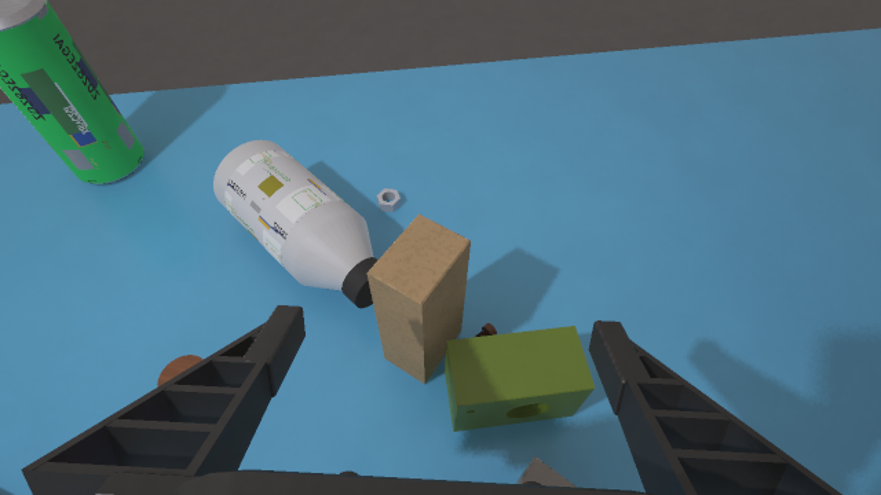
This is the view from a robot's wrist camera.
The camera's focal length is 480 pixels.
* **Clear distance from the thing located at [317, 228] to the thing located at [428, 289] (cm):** 2.0
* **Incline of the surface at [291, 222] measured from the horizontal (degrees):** 26
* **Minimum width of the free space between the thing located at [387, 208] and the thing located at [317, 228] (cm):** 3.3
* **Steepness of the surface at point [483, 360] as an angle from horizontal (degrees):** 0
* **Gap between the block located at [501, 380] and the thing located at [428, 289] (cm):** 0.6
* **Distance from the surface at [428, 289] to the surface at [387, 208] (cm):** 16.4
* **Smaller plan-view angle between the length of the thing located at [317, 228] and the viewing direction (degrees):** 46
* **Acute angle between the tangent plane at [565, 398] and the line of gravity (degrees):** 1
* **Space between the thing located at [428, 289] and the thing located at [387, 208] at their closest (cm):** 8.7
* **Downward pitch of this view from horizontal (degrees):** 54
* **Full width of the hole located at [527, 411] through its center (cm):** 2.4
